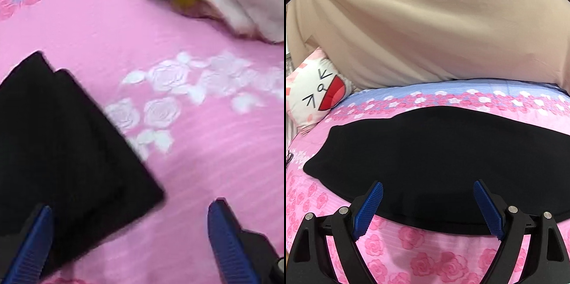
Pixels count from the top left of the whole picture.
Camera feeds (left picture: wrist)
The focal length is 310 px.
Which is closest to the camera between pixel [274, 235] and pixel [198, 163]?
Pixel [274, 235].
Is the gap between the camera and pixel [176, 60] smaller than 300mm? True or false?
True.
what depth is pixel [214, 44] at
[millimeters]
203mm.
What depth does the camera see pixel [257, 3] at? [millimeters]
180mm.
